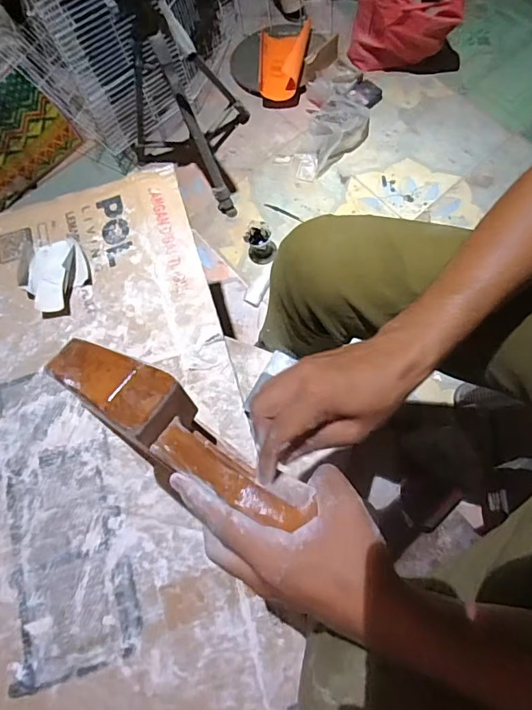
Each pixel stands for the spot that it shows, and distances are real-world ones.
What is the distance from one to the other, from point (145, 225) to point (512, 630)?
0.65 metres

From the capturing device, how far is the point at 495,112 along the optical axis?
118.4 cm

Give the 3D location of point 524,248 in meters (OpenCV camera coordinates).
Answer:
(0.204, -0.085, 0.353)

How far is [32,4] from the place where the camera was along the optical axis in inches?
34.68

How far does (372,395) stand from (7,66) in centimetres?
116.1

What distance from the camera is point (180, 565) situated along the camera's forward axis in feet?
2.05

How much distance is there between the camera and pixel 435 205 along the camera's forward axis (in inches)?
44.40

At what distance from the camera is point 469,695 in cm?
31.7

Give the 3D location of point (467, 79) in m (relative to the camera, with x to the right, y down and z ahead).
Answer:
(0.564, -0.771, 1.205)

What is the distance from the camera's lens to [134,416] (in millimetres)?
315

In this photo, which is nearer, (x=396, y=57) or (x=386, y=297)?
(x=386, y=297)

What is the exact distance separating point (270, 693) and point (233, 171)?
1.08 metres

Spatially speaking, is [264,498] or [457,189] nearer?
[264,498]

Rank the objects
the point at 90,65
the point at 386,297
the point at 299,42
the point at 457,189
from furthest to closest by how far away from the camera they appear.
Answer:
1. the point at 299,42
2. the point at 457,189
3. the point at 90,65
4. the point at 386,297

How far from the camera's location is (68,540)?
2.108 feet

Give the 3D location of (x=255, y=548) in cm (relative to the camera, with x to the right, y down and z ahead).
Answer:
(-0.5, 12.1, 32.6)

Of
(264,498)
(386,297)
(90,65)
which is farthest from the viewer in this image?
(90,65)

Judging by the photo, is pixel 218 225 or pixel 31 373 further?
pixel 218 225

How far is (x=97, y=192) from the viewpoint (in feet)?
2.46

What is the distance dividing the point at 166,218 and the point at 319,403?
18.96 inches

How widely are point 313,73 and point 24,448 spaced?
3.629 feet

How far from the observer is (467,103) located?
1.20m

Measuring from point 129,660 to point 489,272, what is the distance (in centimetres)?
57.8
